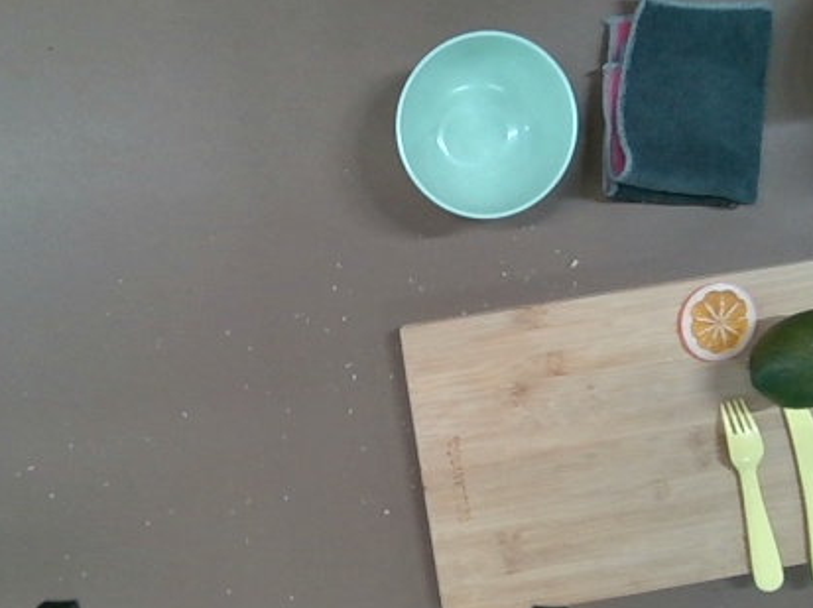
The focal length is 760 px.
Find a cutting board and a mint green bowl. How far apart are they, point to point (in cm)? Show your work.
Cutting board: pixel (569, 441), depth ~ 57.1 cm
Mint green bowl: pixel (487, 107), depth ~ 53.1 cm
Difference across the image ~ 24.8 cm
Depth difference = 57.1 - 53.1 = 4.0 cm
Total distance = sqrt(difference across the image**2 + depth difference**2) = sqrt(24.8**2 + 4.0**2) = 25.1 cm
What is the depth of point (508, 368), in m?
0.562
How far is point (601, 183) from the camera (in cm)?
55.7
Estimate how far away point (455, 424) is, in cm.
56.8
